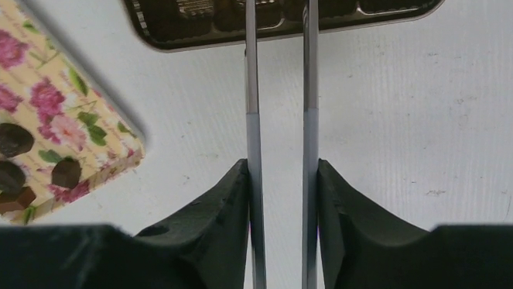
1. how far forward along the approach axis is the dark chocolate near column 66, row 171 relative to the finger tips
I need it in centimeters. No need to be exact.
8
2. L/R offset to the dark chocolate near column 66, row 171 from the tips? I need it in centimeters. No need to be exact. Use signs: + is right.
-21
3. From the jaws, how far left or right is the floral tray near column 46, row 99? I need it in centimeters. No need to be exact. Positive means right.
-21
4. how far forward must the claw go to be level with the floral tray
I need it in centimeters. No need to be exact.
12
